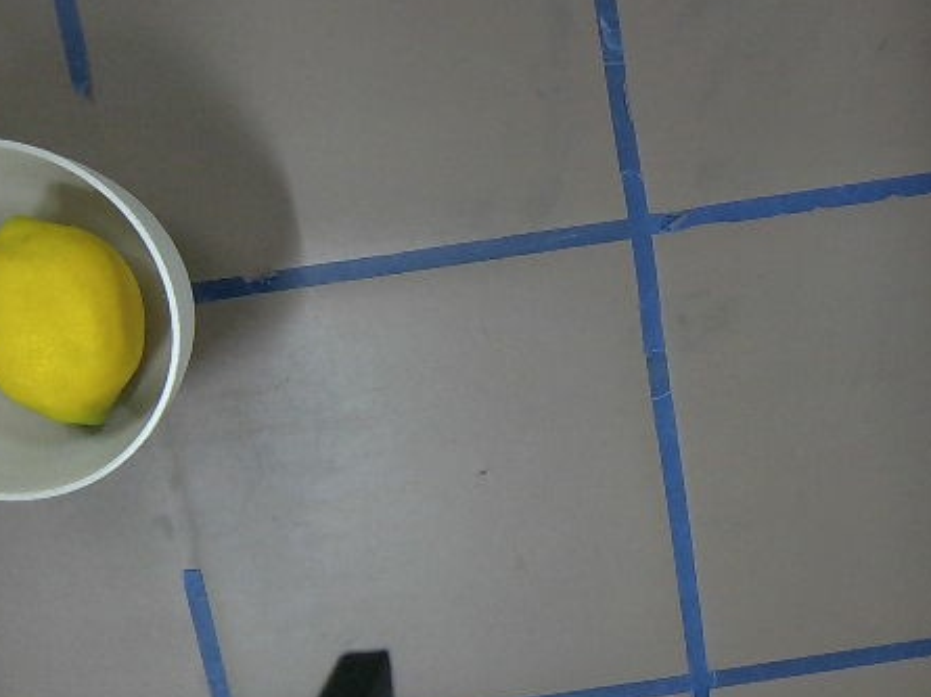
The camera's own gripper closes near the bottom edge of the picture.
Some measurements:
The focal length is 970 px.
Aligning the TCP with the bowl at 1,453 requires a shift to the left.
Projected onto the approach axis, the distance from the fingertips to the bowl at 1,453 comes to 26.7 cm.
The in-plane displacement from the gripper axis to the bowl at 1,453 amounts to 28.4 cm left and 3.2 cm down.
